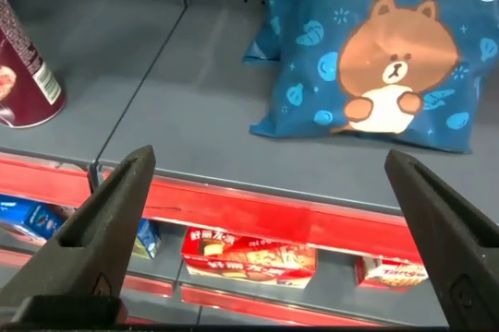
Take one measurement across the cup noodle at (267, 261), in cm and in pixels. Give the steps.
Actual size ≈ 23.7 cm
Endpoints: (182, 249), (315, 268)
Apparent size = sqrt((315 - 182)^2 + (268 - 249)^2) = 134 px
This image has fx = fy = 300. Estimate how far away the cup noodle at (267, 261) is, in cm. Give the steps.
Distance = focal length * actual size / apparent size = 300 * 23.7 / 134 = 53.1 cm
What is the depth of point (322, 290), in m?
0.602
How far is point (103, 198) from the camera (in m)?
0.092
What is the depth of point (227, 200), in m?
0.255
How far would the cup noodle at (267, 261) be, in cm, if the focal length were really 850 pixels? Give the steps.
Distance = focal length * actual size / apparent size = 850 * 23.7 / 134 = 150.3 cm
